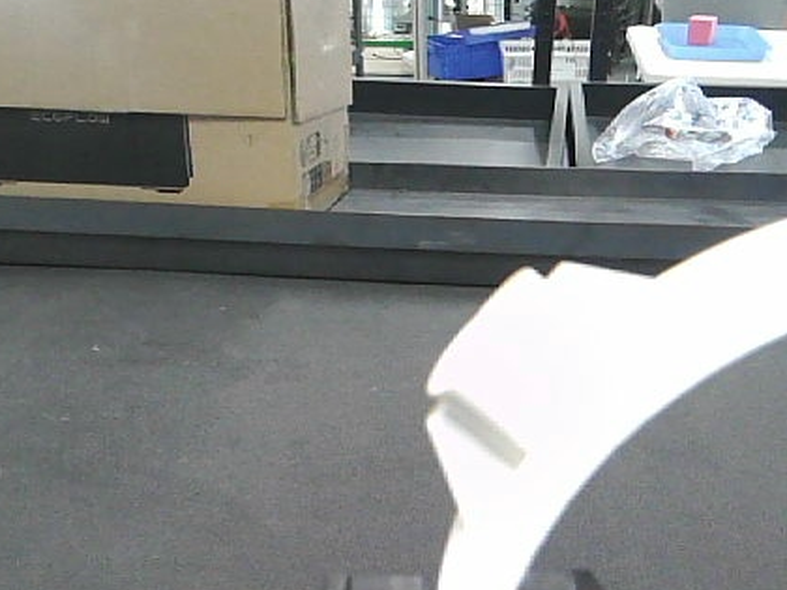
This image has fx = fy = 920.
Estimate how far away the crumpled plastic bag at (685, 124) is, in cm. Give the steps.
Physical span ~ 27.8 cm
Opposite edges: (614, 119), (774, 131)
Span in the image = sqrt((774 - 614)**2 + (131 - 119)**2) = 160 px
Distance = focal length * physical span / span in the image = 920 * 27.8 / 160 = 159.8 cm
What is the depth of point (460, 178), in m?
1.199
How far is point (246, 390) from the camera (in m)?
0.795
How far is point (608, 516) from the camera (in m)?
0.652
